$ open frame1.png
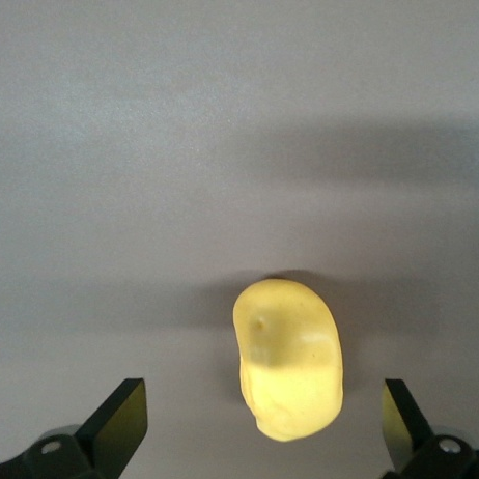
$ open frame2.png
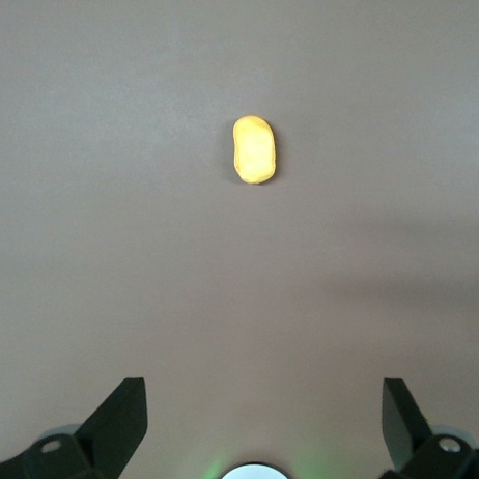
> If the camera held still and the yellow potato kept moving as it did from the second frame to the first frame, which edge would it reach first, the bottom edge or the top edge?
the bottom edge
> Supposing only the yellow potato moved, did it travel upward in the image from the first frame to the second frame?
yes
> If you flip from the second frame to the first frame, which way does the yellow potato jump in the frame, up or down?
down
